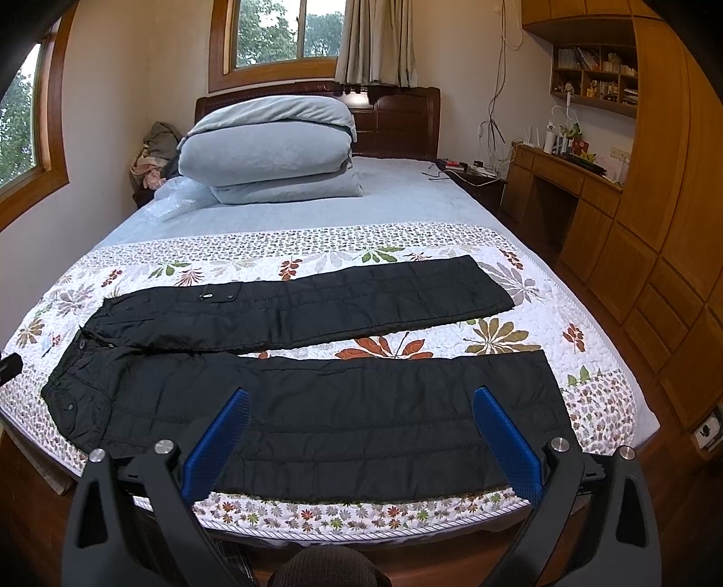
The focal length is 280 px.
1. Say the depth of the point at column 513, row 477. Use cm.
6.9 centimeters
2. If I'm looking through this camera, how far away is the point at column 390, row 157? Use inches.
71.9 inches
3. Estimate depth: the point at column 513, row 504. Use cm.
22.9 centimeters
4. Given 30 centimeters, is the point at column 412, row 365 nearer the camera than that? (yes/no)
No
